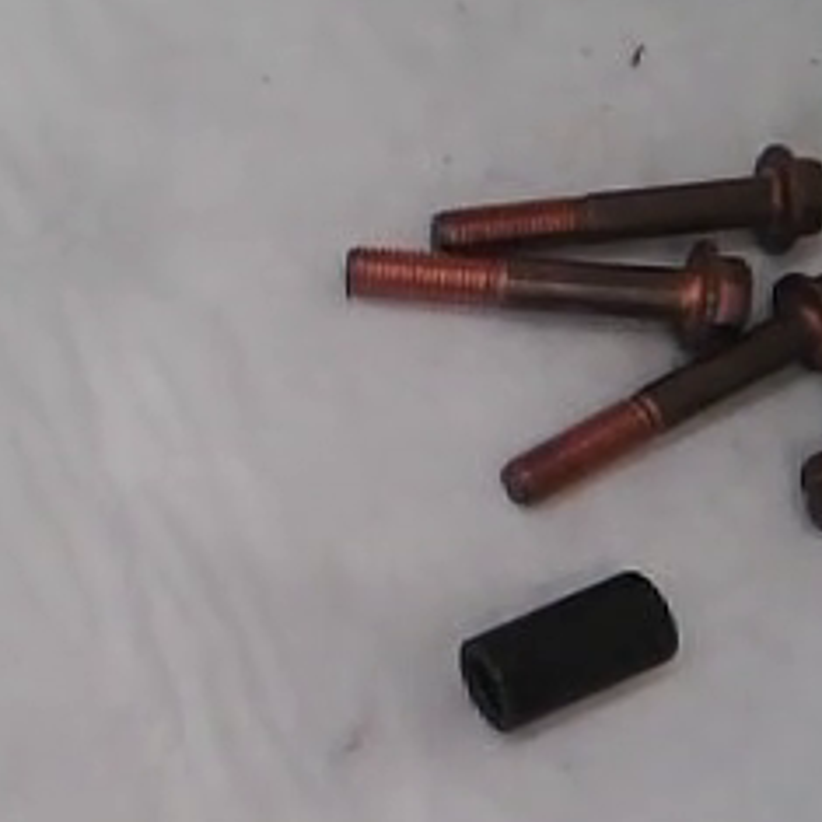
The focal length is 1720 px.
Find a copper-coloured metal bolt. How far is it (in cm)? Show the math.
Pixel: (704, 299)
Edges: (351, 293), (750, 293)
Size in pixels = 750 − 351 = 399 px
Physical size ≈ 7.1 cm
Distance from the camera = focal length × physical size ÷ size in pixels = 1720 × 7.1 ÷ 399 = 30.6 cm
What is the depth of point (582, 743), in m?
0.30
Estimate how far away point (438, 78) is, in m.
0.33
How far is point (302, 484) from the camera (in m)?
0.30
